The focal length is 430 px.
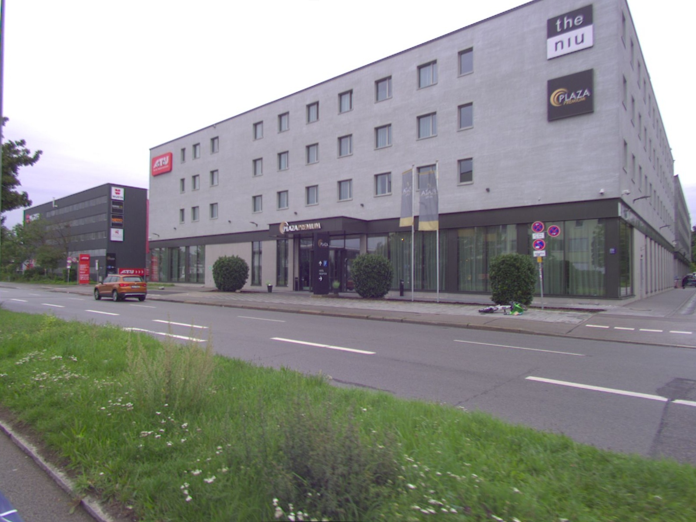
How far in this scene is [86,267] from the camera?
163 ft

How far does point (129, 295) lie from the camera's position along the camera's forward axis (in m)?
23.4

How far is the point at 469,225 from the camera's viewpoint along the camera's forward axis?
25260 mm

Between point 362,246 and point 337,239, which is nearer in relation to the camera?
point 362,246

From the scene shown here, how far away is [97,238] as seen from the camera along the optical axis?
53.8 meters

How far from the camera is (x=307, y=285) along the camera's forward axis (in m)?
38.0

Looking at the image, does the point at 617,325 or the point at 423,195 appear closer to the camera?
the point at 617,325

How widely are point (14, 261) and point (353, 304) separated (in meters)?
67.3

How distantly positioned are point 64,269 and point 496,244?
51098mm

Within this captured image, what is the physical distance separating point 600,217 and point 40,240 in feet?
215

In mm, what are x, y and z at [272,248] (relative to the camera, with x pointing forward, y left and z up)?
(35375, 6267, 1030)

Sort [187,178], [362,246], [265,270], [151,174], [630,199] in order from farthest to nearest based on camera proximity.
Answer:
[151,174], [187,178], [265,270], [362,246], [630,199]

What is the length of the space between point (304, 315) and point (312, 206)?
1577 centimetres

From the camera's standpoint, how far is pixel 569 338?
12087 millimetres

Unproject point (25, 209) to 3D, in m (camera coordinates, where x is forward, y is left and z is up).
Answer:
(17.96, 14.09, 2.20)

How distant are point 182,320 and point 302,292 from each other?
18623 mm

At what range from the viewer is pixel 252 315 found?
1767 centimetres

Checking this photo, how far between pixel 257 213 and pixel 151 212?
61.0ft

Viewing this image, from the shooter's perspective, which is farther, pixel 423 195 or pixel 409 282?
pixel 409 282

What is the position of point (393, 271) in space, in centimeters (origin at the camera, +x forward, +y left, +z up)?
(2411, -249, -56)

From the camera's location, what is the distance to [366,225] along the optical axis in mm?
29622

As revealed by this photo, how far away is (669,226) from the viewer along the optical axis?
155 feet

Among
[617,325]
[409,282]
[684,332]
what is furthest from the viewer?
[409,282]
